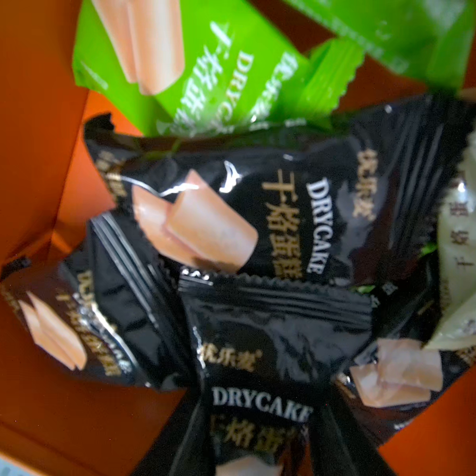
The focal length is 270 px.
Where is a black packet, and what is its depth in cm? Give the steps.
Position in the image: (312, 204)
Opposite edges: (120, 207), (446, 186)
Apparent size = √((446 - 120)² + (207 - 186)²) = 327 px
Real size ≈ 8.0 cm
Distance from the camera = focal length × real size / apparent size = 270 × 8.0 / 327 = 6.6 cm
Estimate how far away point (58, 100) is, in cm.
8.6
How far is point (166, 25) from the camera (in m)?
0.064
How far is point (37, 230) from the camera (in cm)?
11.0
